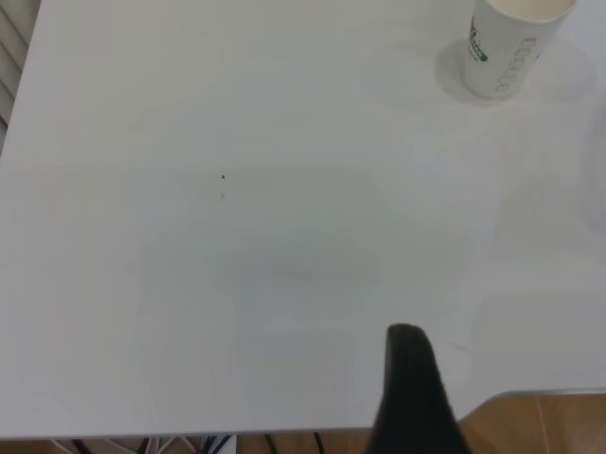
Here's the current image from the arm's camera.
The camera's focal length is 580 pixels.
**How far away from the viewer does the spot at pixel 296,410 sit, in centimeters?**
45.9 cm

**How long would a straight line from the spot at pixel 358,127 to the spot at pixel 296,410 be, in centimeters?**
27.9 cm

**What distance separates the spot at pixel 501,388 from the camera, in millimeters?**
465 mm

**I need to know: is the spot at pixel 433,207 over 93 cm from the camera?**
no

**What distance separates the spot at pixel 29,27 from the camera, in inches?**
25.9 in

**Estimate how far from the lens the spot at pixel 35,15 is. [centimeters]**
66.5 cm

